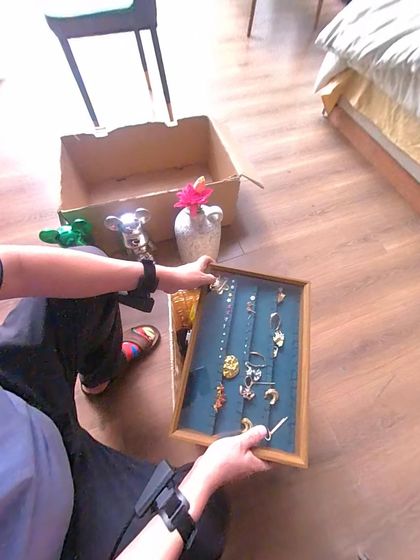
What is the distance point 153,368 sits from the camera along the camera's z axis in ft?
2.423

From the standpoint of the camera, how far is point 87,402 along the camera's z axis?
27.36 inches

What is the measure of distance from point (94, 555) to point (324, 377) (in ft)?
2.298

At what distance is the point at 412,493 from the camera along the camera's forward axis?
630 millimetres

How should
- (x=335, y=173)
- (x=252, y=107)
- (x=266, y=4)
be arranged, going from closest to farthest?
(x=335, y=173)
(x=252, y=107)
(x=266, y=4)

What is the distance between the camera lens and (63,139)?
812 mm

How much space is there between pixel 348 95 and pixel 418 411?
1.501 m

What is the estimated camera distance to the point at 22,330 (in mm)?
367

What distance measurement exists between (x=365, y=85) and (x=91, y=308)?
4.934ft

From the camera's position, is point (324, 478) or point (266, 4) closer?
point (324, 478)

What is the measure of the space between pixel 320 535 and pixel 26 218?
4.870 ft

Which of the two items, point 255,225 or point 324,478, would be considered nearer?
point 324,478

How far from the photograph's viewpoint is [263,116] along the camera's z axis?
133.1cm

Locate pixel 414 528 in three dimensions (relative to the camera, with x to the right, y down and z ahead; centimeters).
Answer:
(55.8, 67.9, 59.9)

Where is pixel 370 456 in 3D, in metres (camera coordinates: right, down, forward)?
(0.482, 0.530, 0.659)

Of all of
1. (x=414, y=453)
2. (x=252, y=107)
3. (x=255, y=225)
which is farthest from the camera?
(x=252, y=107)

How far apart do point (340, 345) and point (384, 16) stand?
139.6 cm

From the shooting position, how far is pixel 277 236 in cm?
99.1

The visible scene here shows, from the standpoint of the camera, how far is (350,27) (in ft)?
3.140

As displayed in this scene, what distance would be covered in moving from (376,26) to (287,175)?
2.213 ft

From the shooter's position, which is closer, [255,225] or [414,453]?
[414,453]

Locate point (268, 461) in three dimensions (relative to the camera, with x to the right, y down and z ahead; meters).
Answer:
(0.102, 0.316, 0.381)

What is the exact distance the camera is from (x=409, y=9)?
3.019ft
